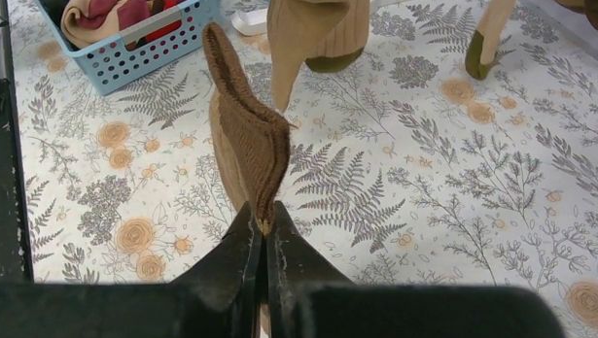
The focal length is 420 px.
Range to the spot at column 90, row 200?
45.8 centimeters

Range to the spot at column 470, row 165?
47.0 centimeters

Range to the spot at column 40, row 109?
53.4 centimeters

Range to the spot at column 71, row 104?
53.6 centimeters

